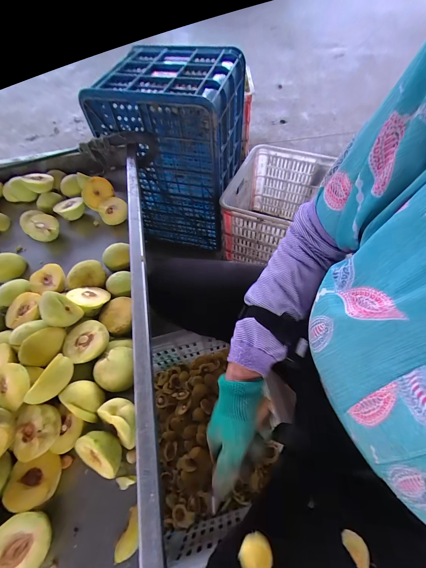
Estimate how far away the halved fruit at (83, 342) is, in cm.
34.0
